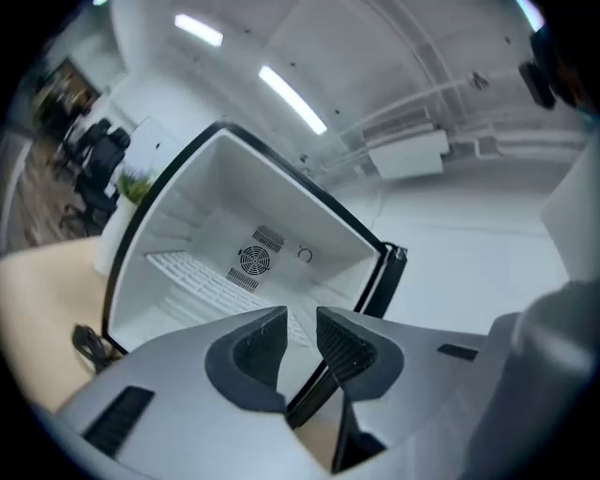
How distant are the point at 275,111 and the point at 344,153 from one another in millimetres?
1522

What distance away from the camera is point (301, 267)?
433 millimetres

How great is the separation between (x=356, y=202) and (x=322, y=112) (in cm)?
166.4

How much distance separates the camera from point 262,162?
0.203m

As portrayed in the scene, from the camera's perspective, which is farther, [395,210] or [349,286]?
[395,210]

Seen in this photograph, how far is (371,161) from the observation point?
216.7cm

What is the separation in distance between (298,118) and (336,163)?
1.081m

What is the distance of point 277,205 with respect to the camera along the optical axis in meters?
0.312

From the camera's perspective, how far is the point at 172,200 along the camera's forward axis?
17.4 centimetres

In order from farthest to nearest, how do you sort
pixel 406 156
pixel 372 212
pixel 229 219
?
pixel 372 212
pixel 406 156
pixel 229 219

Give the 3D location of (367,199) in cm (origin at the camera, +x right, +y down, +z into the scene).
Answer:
(113.4, -69.3, 228.9)

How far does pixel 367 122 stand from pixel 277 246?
233.2cm

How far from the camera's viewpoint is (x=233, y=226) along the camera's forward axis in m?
0.372

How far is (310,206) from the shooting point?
246 millimetres

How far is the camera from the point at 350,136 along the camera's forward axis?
200.9cm

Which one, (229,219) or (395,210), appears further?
(395,210)

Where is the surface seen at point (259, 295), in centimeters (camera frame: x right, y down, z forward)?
(-12.4, 16.6, 38.7)

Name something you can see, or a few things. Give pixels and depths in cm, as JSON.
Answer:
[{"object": "little round fan", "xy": [251, 258], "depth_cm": 37.6}]
